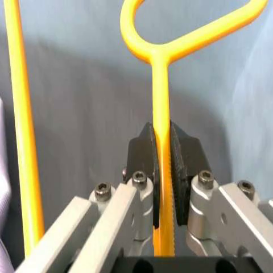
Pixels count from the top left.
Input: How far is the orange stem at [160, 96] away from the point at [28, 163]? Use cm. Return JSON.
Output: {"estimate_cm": 9.0}
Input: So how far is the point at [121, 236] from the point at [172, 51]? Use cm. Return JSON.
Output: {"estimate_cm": 10.0}
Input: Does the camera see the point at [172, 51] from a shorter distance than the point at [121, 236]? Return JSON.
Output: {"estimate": false}
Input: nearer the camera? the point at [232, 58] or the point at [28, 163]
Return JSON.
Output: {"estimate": "point at [28, 163]"}
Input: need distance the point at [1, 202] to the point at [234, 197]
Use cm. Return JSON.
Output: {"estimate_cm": 23.4}
